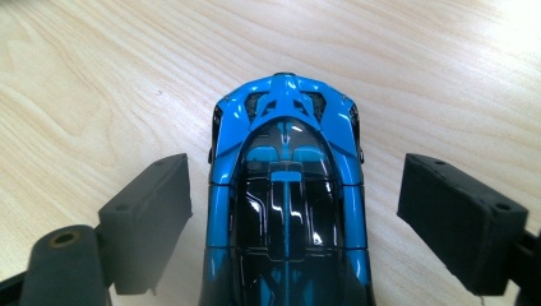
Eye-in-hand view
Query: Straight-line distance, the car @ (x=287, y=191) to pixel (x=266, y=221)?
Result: approximately 0.011 m
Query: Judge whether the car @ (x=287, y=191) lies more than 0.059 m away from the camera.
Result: yes
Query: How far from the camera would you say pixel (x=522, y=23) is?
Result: approximately 0.169 m
